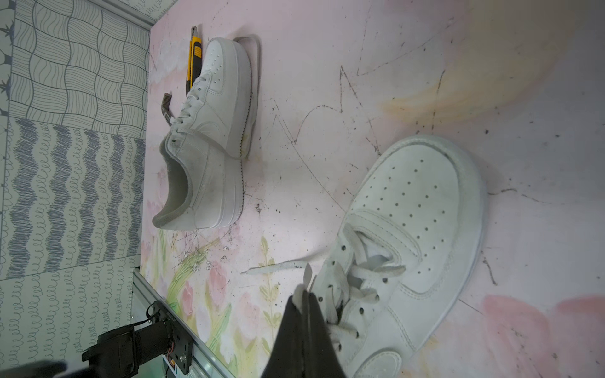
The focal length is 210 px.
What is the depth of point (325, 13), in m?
0.258
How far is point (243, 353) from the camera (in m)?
0.339
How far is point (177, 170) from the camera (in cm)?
29.9
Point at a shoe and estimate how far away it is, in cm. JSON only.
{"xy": [391, 278], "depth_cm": 14.4}
